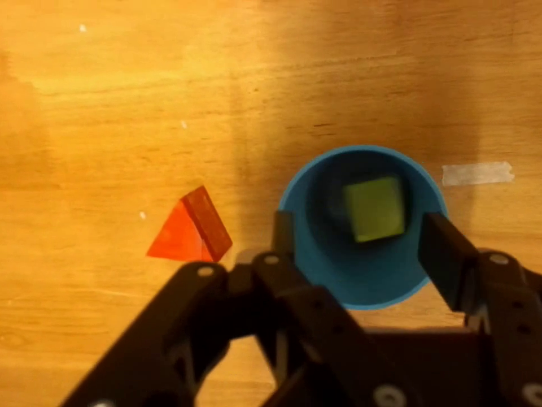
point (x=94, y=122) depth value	0.296m
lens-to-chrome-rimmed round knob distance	no chrome-rimmed round knob in view
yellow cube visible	yes
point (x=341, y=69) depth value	0.253m
